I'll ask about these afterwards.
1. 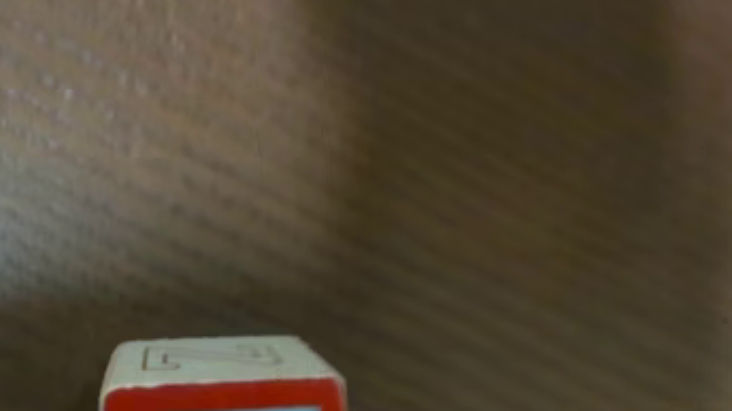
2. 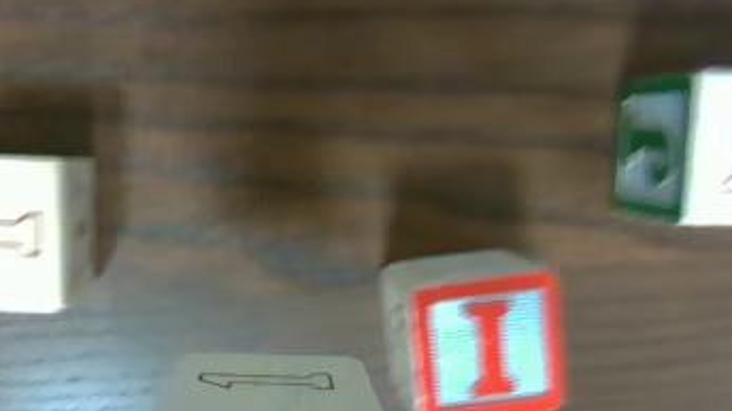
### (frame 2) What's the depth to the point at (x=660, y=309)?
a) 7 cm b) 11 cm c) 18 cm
c

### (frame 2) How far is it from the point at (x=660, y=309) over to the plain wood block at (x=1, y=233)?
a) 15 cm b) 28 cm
a

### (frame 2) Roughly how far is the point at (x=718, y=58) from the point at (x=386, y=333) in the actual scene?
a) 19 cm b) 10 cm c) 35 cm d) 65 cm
b

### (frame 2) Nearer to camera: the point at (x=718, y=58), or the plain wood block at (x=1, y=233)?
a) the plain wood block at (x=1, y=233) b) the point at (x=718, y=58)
a

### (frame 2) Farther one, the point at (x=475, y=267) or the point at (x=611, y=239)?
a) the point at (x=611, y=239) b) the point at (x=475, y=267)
a

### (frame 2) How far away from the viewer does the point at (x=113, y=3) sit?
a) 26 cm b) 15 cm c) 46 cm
b

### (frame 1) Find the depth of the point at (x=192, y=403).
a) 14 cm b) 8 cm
b

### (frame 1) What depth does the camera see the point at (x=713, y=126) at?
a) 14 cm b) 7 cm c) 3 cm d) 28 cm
a

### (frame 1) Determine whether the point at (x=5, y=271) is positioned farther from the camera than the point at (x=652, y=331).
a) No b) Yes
a

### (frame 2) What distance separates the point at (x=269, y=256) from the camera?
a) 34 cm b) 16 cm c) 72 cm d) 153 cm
b

